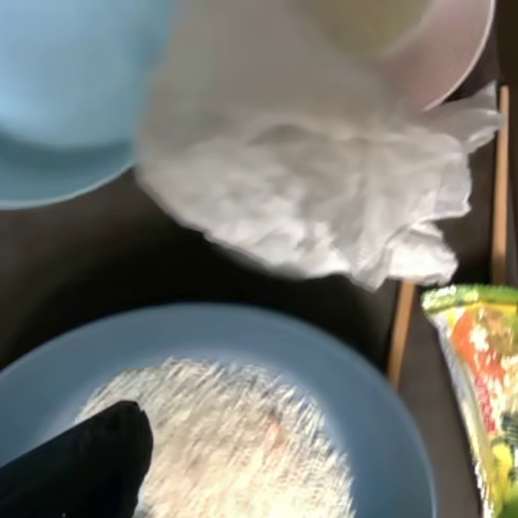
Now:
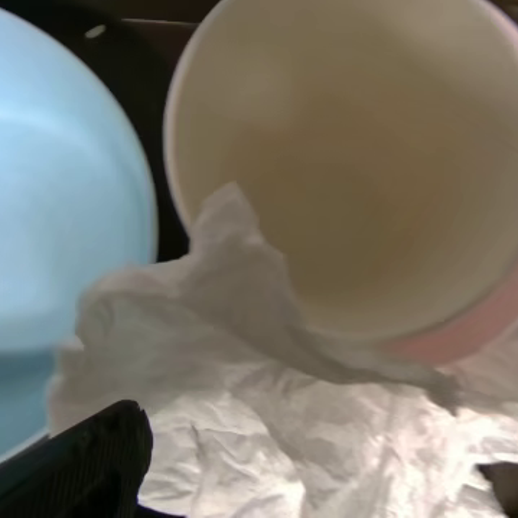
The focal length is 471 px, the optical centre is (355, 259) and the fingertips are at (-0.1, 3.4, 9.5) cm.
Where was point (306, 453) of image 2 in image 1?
[305, 177]
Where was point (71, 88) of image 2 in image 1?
out of view
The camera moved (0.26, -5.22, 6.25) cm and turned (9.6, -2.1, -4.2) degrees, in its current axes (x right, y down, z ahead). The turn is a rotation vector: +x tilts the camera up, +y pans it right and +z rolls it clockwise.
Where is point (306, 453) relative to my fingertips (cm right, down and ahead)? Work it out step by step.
Match in image 1: (305, 177)
Lens distortion: small
Without the rotation = (305, 177) rotated by (-9.6, 2.1, 4.2) degrees = (326, 254)
Parallax in y = 254 − 453 = -199 px
Pixels from centre = 254 − 259 = -5 px
Depth = (focal length × move down − pixels from centre × move ahead) / parallax = (471 × (-5.22) − (-5) × 6.25) / (-199) = (-2458.62 − (-31.25)) / (-199) = -2427.37 / (-199) = 12.2 cm
Right of the camera = (x − centre x) × depth / focal length = (306 − 355) × 12.2 / 471 = -1.3 cm
Down from the camera = (y − centre y) × depth / focal length = (453 − 259) × 12.2 / 471 = 5.0 cm
Offset = (right, down, depth) − fingertips = (-1.3, 5.0, 12.2) − (-0.1, 3.4, 9.5) = (-1.2, 1.6, 2.7) cm
Is that point where the fingertips would close? no
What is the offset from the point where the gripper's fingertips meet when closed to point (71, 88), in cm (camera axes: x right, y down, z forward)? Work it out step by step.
Match in image 1: out of view, so can't triangulate
Depth ≈ 13.5 cm
Right of the camera ≈ -8.3 cm
Down from the camera ≈ -5.0 cm
Offset = (right, down, depth) − fingertips = (-8.3, -5.0, 13.5) − (-0.1, 3.4, 9.5) = (-8.2, -8.4, 4.0) cm
Is that point where the fingertips would close? no
